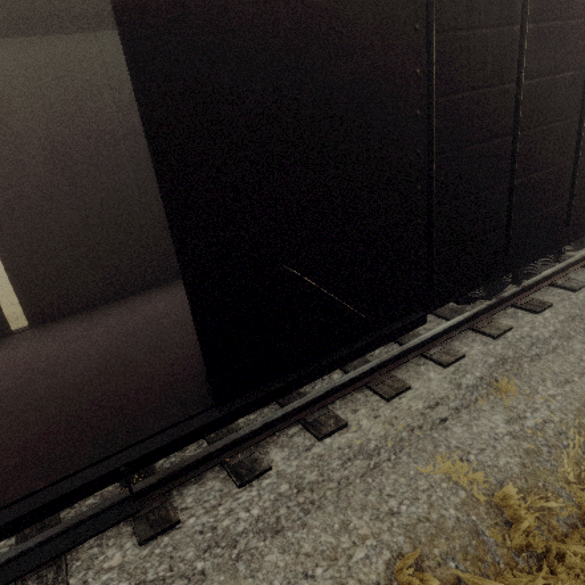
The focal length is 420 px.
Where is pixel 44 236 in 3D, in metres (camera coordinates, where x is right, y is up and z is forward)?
(-3.26, 0.73, 5.43)

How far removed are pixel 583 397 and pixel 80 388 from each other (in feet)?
18.5

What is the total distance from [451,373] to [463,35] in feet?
12.5

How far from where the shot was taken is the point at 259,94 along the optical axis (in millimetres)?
3005

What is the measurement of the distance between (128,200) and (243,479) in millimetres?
4005

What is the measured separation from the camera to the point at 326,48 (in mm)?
3202

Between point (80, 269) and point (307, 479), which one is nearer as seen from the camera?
point (307, 479)

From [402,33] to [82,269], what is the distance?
4.79m

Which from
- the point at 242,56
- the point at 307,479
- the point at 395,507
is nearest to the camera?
the point at 242,56

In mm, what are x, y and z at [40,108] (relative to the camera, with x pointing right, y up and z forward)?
(-3072, 2235, 5049)

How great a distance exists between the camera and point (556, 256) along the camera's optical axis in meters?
7.23

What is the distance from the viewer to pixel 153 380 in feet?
13.3

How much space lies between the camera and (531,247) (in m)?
5.58

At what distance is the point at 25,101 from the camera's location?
495 centimetres

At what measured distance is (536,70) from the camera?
15.3 ft

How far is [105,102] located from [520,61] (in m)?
4.83

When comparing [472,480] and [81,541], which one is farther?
[472,480]

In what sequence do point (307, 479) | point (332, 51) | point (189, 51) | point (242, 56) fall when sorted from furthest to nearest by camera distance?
1. point (307, 479)
2. point (332, 51)
3. point (242, 56)
4. point (189, 51)

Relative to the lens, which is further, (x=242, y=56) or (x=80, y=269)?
(x=80, y=269)

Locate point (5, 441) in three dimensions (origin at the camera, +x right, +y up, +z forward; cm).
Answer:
(-244, -127, 348)

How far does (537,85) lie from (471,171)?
127 cm

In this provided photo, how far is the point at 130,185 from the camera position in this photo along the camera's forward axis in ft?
19.2

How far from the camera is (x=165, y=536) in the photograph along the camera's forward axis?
3.90 metres
